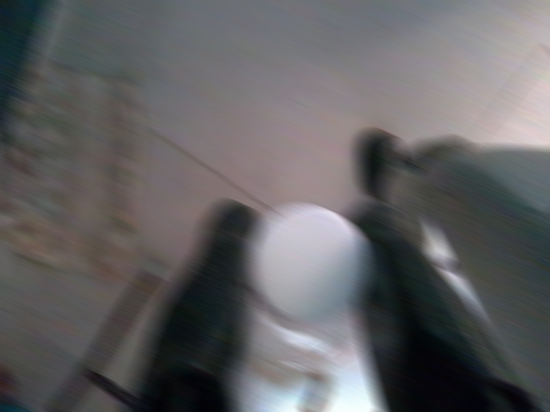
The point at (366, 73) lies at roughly 573 millimetres from the camera.
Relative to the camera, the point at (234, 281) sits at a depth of 66 millimetres.
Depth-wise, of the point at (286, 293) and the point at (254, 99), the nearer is the point at (286, 293).
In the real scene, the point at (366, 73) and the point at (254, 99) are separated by 192 millimetres, point to point.
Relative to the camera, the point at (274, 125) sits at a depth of 617 millimetres.
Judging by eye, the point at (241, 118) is 626 millimetres from the camera.
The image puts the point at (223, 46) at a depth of 604 millimetres.
